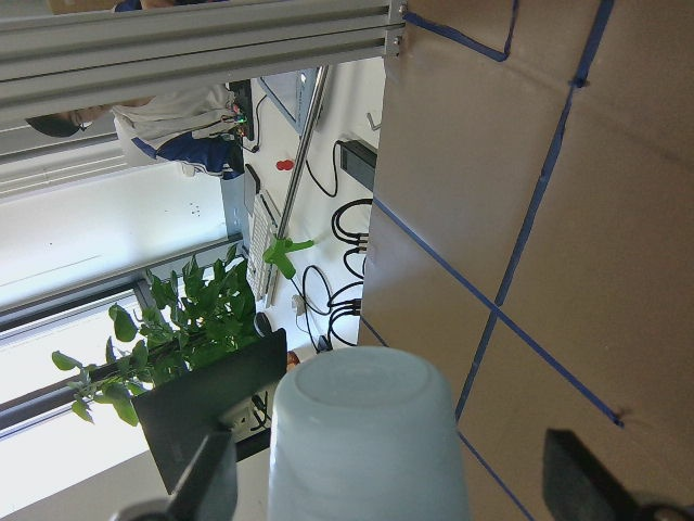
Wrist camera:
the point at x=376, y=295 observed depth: 30.8 inches
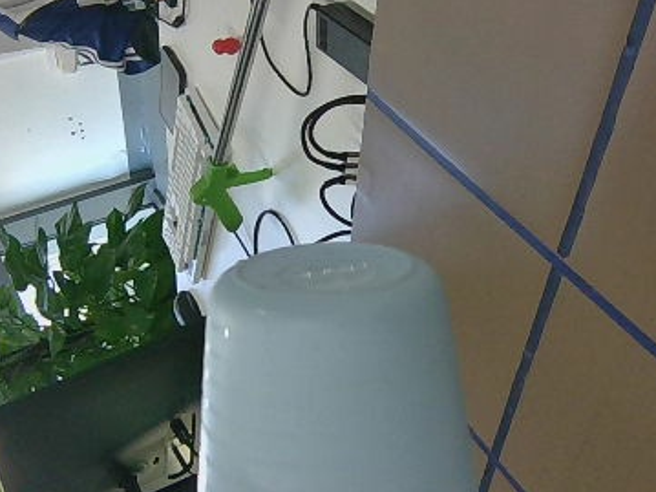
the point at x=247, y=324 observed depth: 7.2 inches
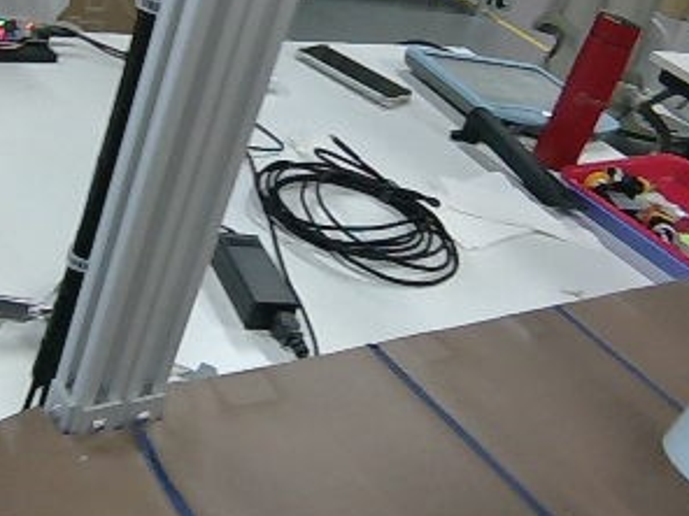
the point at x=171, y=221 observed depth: 22.4 inches
